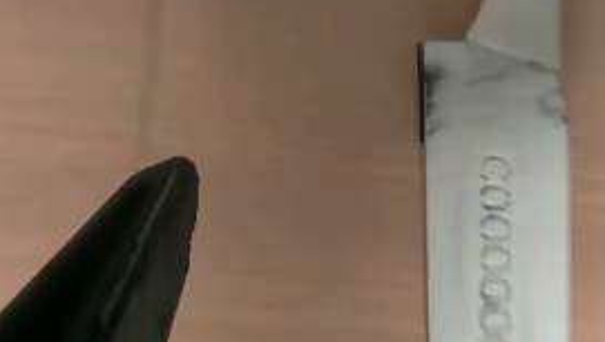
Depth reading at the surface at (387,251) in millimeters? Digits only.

240

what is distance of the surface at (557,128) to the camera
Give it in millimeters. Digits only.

229

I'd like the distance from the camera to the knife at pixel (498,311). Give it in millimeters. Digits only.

221

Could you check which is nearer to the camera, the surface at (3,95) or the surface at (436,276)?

surface at (436,276)

